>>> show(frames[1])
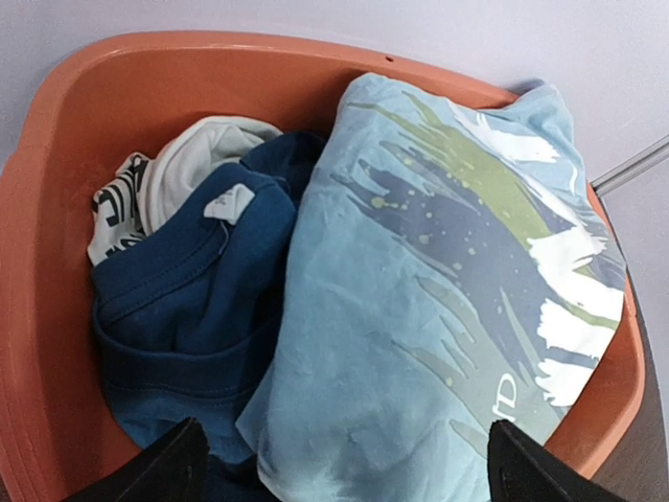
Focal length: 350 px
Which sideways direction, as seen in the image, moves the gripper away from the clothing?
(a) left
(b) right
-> (a)
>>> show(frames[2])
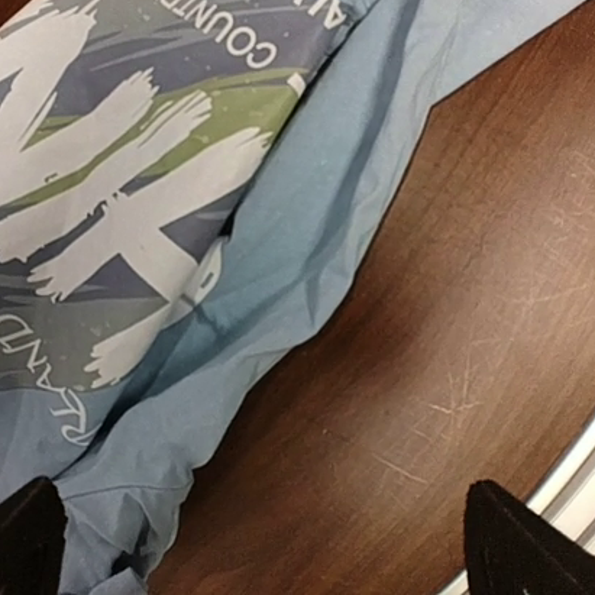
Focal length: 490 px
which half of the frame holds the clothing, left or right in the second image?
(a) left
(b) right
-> (a)
